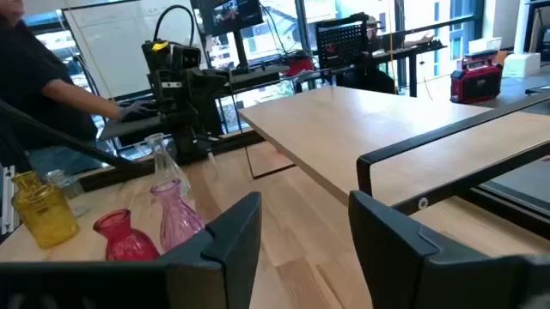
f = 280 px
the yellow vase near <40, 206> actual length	5.1 inches
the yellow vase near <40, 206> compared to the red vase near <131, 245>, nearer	The red vase
